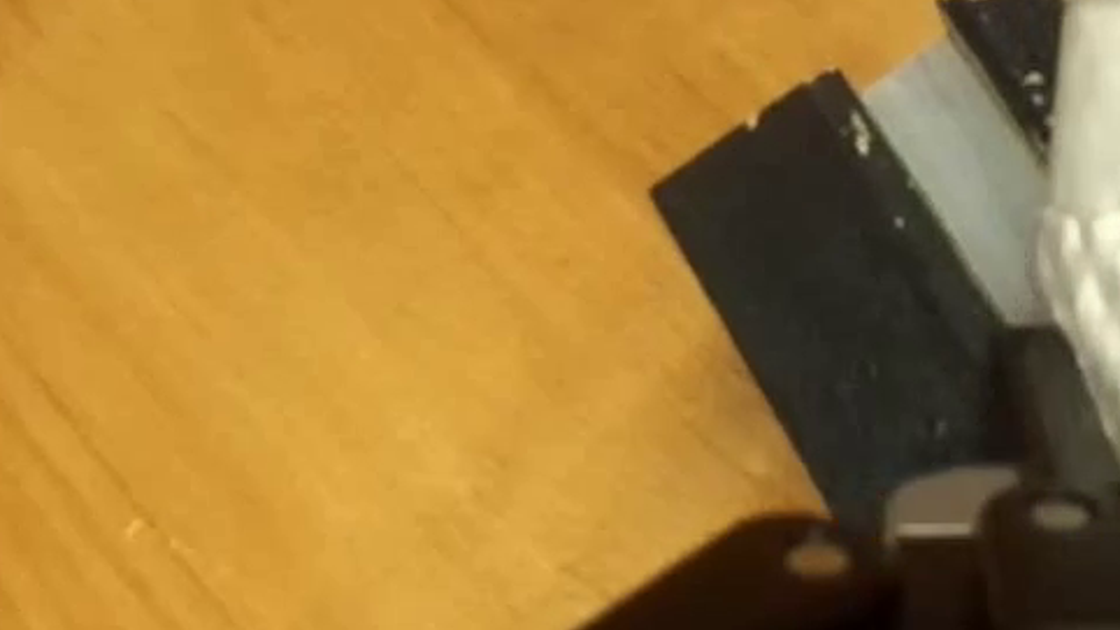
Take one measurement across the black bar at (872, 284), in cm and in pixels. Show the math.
Real size ≈ 2.6 cm
Endpoints: (744, 360), (946, 241)
Size in pixels = sqrt((946 - 744)^2 + (360 - 241)^2) = 234 px
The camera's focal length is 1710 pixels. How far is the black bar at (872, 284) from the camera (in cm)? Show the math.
Distance = focal length * real size / size in pixels = 1710 * 2.6 / 234 = 19.0 cm
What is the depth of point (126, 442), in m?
0.27
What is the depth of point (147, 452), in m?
0.27
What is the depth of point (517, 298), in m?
0.26
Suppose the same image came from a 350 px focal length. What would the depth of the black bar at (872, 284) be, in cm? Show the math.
Distance = focal length * real size / size in pixels = 350 * 2.6 / 234 = 3.9 cm
